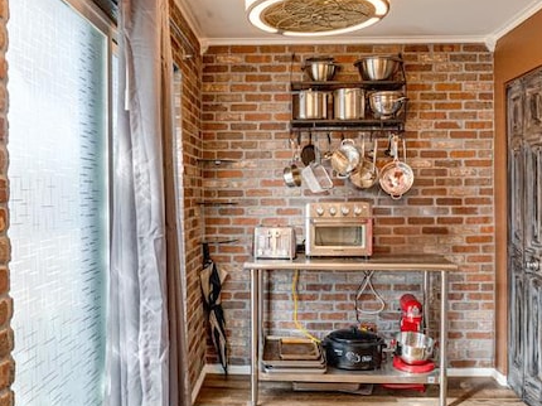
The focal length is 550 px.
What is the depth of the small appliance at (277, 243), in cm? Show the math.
Edge pixels: (253, 242), (296, 242)
Actual size: about 28.4 cm
Size in the image = 296 - 253 = 43 px
Depth = focal length * actual size / size in the image = 550 * 28.4 / 43 = 363.3 cm
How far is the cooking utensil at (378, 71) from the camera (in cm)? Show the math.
Edge pixels: (357, 70), (401, 64)
Actual size: about 29.3 cm
Size in the image = sqrt((401 - 357)^2 + (70 - 64)^2) = 44 px
Depth = focal length * actual size / size in the image = 550 * 29.3 / 44 = 366.2 cm
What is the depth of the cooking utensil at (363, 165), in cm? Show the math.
Edge pixels: (365, 139), (358, 190)
Actual size: about 35.6 cm
Size in the image = sqrt((365 - 358)^2 + (190 - 139)^2) = 51 px
Depth = focal length * actual size / size in the image = 550 * 35.6 / 51 = 383.9 cm
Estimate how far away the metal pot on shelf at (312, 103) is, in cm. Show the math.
Edge pixels: (293, 103), (330, 103)
Actual size: about 24.9 cm
Size in the image = 330 - 293 = 37 px
Depth = focal length * actual size / size in the image = 550 * 24.9 / 37 = 370.1 cm
